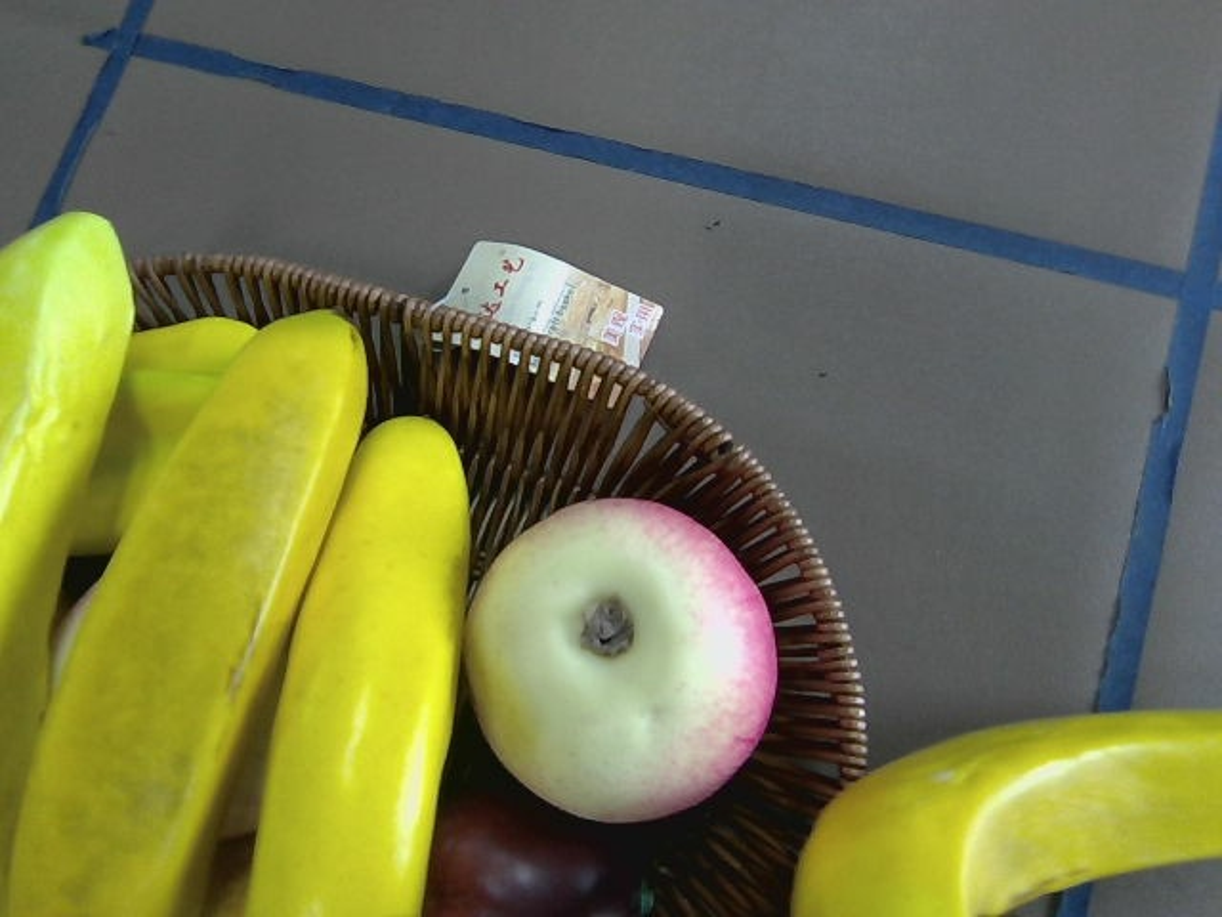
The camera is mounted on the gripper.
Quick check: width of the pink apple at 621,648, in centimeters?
Probably around 7.9 cm.
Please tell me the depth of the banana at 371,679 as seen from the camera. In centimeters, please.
That's 19.1 cm.
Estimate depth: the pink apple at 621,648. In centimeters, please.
Around 20.5 cm.
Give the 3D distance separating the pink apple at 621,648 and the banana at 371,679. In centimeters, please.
It's about 5.6 cm.
